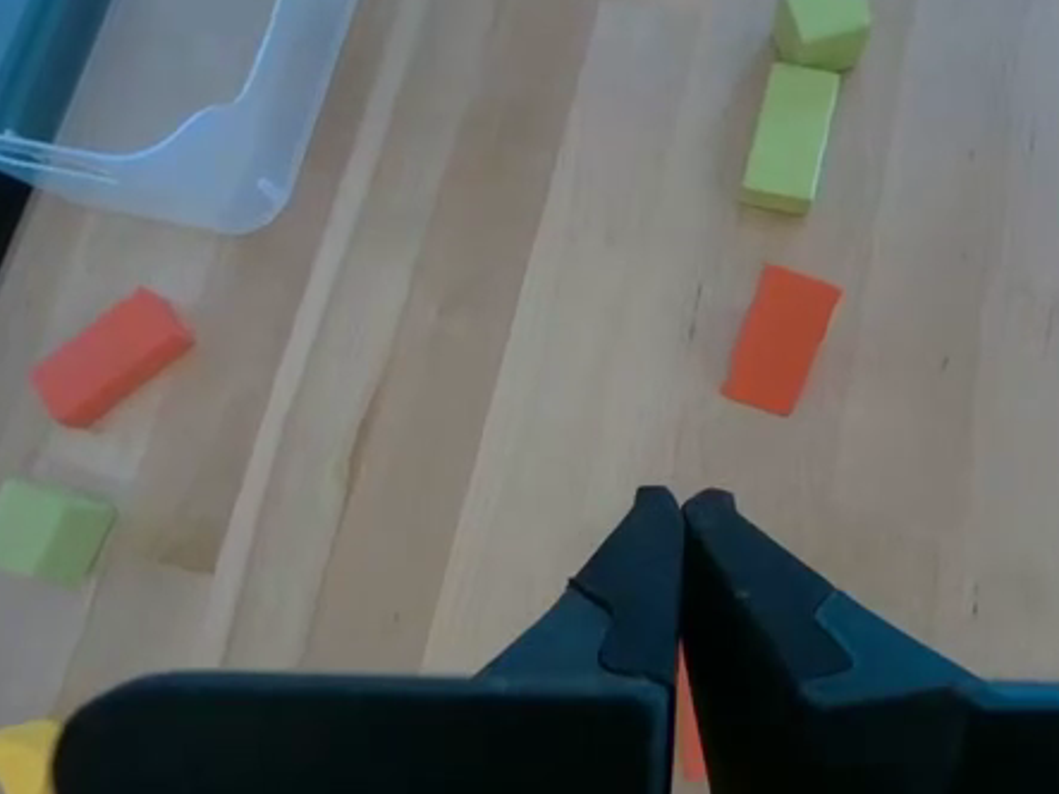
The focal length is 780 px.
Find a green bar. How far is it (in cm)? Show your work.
Position in the image: (792, 135)
Opposite edges: (755, 130), (825, 146)
Size in the image = √((825 − 755)² + (146 − 130)²) = 72 px
Physical size ≈ 3.0 cm
Depth = focal length × physical size / size in the image = 780 × 3.0 / 72 = 32.5 cm
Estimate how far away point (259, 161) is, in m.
0.324
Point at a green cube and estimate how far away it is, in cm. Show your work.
Position in the image: (823, 17)
Opposite edges: (776, 10), (868, 26)
Size in the image = √((868 − 776)² + (26 − 10)²) = 93 px
Physical size ≈ 3.9 cm
Depth = focal length × physical size / size in the image = 780 × 3.9 / 93 = 32.7 cm
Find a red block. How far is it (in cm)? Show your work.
Position in the image: (785, 338)
Opposite edges: (753, 408), (804, 276)
Size in the image = √((804 − 753)² + (408 − 276)²) = 142 px
Physical size ≈ 5.6 cm
Depth = focal length × physical size / size in the image = 780 × 5.6 / 142 = 30.8 cm
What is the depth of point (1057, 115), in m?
0.335
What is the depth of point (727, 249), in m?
0.332
